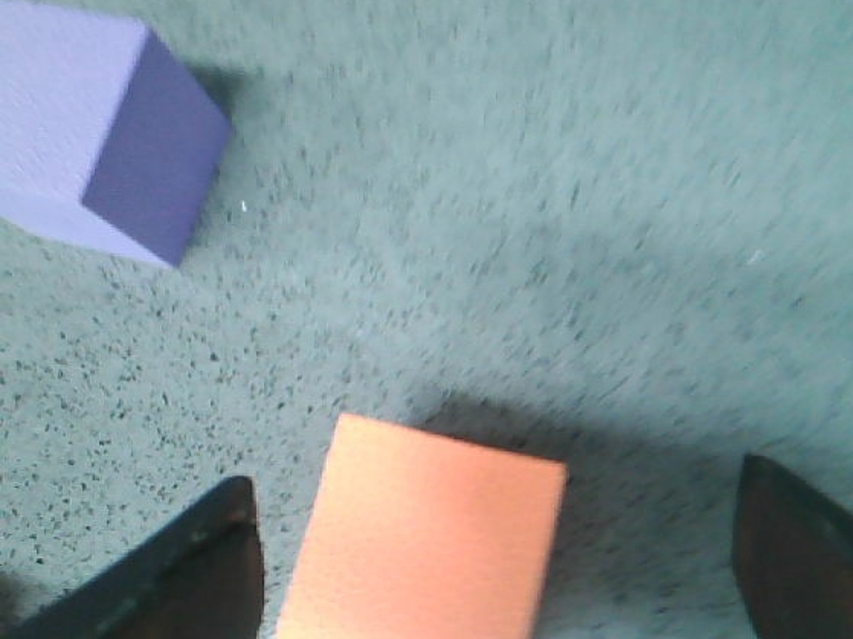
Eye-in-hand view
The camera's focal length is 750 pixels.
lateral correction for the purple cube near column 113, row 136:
Left: 11.3cm.
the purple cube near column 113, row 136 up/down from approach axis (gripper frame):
Up: 4.2cm.
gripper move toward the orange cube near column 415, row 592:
Left: 2.0cm, then down: 5.4cm, then forward: 4.8cm.
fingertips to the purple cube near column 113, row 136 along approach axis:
12.9cm.
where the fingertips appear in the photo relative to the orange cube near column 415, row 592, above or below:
Above.
